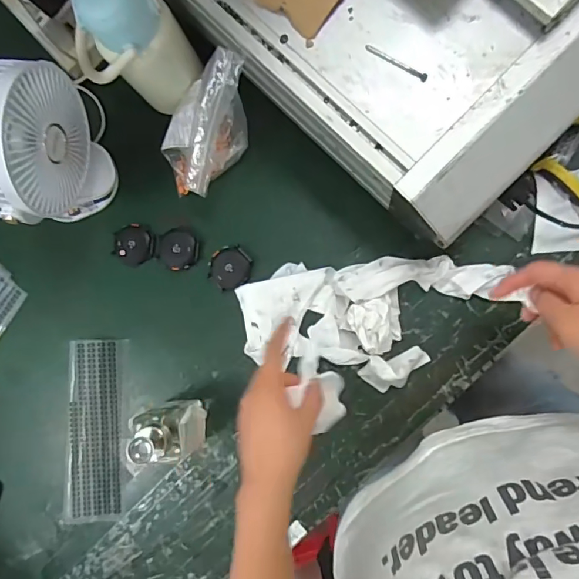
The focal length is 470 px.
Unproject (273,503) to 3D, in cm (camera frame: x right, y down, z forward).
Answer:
(-1.3, 17.5, 38.1)

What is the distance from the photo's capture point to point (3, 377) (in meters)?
0.623

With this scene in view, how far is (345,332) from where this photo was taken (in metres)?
0.545

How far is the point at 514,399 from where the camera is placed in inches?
24.64

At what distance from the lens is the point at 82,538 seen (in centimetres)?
59.5

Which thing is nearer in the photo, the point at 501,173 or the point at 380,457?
the point at 501,173

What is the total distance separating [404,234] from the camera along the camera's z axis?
53.7cm

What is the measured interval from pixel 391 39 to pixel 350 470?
449 mm

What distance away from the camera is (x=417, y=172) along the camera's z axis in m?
0.398

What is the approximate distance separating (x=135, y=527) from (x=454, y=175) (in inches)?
21.56

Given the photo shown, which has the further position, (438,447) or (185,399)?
(185,399)

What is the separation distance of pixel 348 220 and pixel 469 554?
349 millimetres

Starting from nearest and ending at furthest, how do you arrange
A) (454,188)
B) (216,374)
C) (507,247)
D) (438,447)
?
(454,188)
(438,447)
(507,247)
(216,374)

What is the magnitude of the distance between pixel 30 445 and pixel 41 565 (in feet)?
0.498

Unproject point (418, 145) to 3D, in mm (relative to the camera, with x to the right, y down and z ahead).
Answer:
(110, -123, 399)

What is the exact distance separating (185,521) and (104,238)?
1.189 feet

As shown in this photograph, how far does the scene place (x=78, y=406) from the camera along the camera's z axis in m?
0.574

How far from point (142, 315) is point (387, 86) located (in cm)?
39.1

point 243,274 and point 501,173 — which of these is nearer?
point 501,173

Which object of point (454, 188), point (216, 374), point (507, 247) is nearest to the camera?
point (454, 188)

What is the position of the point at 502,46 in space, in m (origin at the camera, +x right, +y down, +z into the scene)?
(0.178, -0.203, 0.390)

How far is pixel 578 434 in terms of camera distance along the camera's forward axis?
0.424 m

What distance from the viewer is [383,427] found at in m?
0.538
